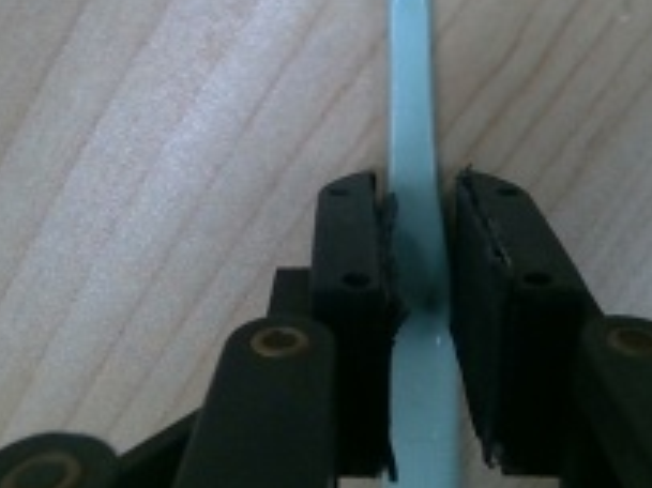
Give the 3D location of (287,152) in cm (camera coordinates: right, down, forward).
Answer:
(-0.6, -1.4, 10.8)

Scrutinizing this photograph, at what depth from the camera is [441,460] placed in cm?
10.1

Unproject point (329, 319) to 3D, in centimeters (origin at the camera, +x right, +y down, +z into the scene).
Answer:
(0.0, 0.8, 7.6)

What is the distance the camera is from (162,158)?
11.0 centimetres

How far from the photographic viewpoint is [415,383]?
9.8 centimetres

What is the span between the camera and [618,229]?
0.106 metres

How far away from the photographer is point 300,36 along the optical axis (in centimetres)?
10.3

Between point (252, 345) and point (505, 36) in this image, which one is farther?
point (505, 36)

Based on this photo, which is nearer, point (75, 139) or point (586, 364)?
point (586, 364)

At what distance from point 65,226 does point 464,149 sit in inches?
2.57

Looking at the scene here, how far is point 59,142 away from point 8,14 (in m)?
0.021

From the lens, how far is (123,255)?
116 mm

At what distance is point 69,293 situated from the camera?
119 mm

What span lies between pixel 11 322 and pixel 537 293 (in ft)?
0.298

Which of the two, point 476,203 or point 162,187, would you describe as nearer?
point 476,203

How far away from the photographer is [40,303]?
120mm

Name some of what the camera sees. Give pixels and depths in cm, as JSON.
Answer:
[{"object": "pale green toothbrush", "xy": [412, 78], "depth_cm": 10.2}]

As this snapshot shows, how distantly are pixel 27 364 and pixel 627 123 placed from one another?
106 millimetres
